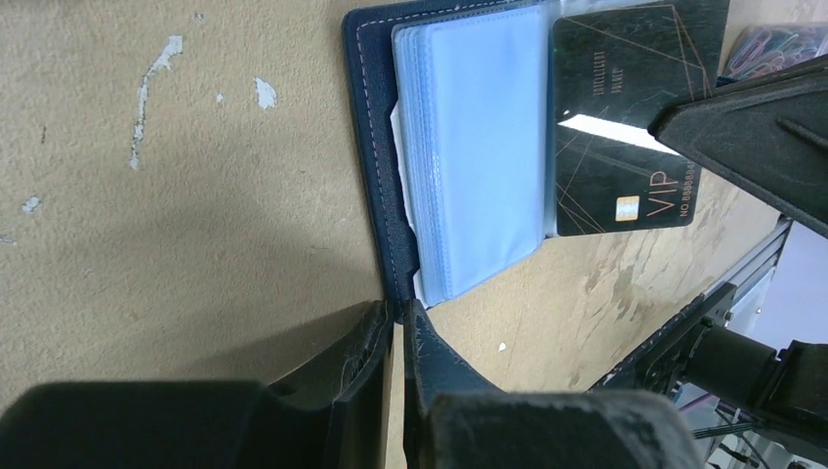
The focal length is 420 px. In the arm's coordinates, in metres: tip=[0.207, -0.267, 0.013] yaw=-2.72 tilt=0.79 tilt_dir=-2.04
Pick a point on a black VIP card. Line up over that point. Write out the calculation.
Black VIP card: pixel (634, 61)
Spot straight below the gripper: (386, 301)
Error right in the image ≈ 0.083 m
Error up in the image ≈ 0.082 m
Image right, in the arm's axes = (cos(yaw), sin(yaw)) = (cos(-2.72), sin(-2.72)) = (-0.912, -0.409)
Image up, in the arm's axes = (-sin(yaw), cos(yaw)) = (0.409, -0.912)
Move = error right * image right + error up * image up = 0.083 * (-0.912, -0.409) + 0.082 * (0.409, -0.912) = (-0.042, -0.109) m
Goal = tip + move = (0.207, -0.267) + (-0.042, -0.109) = (0.165, -0.376) m
Distance to move = sqrt((-0.042)^2 + (-0.109)^2) = 0.117 m
Already lined up (within 0.02 m)? 0.117 >= 0.02, so no
